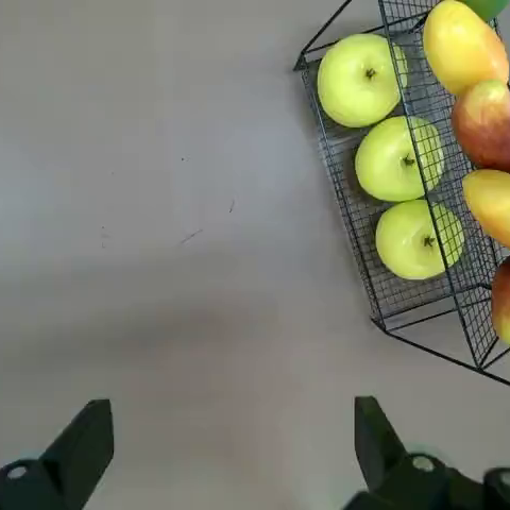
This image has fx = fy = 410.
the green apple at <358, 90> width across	90 mm
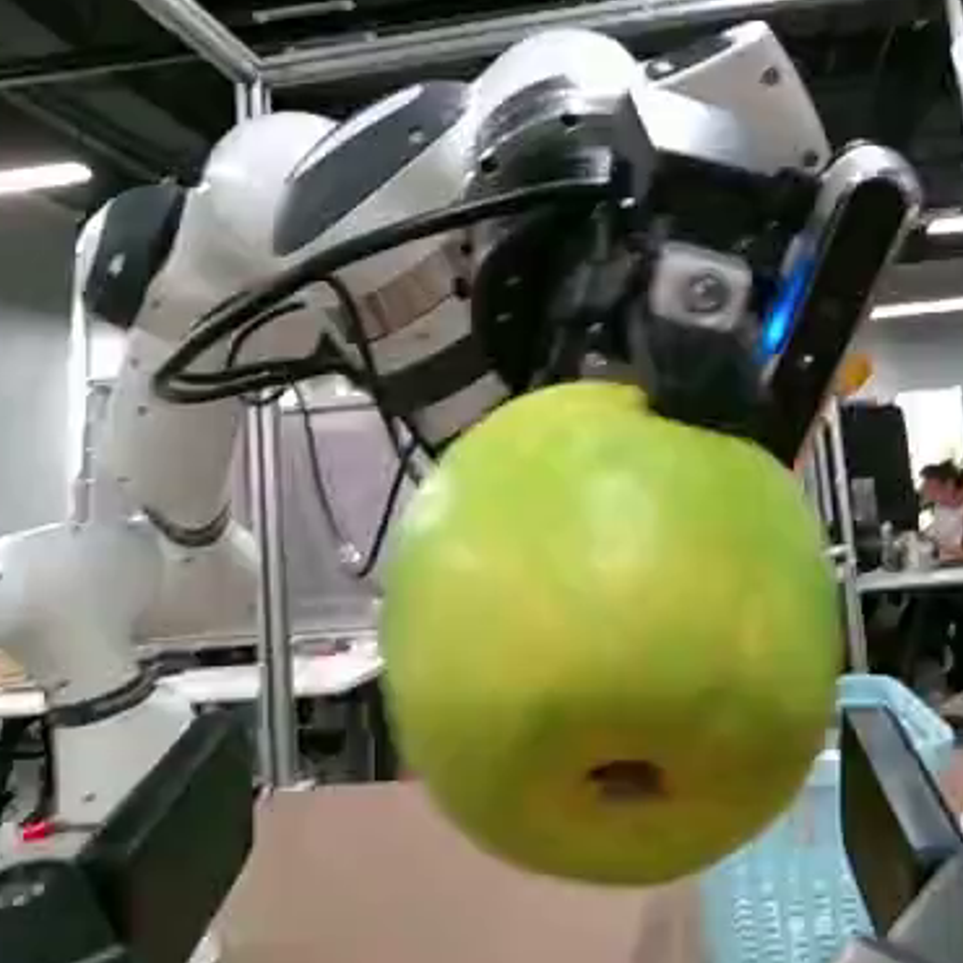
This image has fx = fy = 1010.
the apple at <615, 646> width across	76 mm
